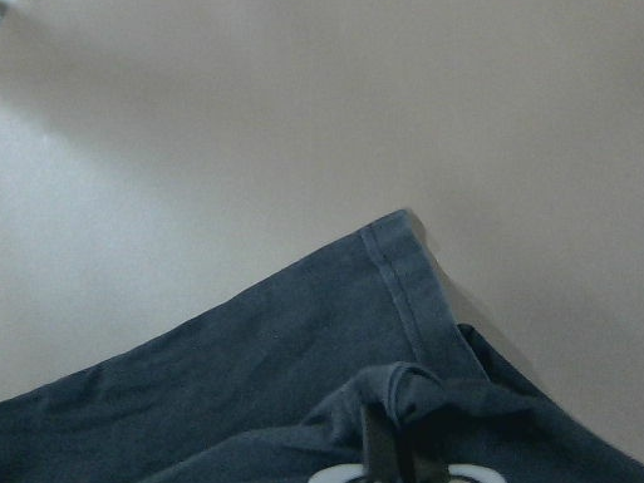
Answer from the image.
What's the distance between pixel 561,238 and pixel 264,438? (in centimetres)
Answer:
Around 14.9 cm
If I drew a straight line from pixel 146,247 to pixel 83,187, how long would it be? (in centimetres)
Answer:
Around 7.0 cm
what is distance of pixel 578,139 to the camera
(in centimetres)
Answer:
Around 26.5 cm
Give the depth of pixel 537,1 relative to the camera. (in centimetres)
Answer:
Around 30.8 cm
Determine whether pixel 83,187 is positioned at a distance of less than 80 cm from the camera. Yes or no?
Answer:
Yes
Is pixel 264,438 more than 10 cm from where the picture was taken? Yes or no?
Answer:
Yes
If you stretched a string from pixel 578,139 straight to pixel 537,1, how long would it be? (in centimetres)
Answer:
Around 9.4 cm
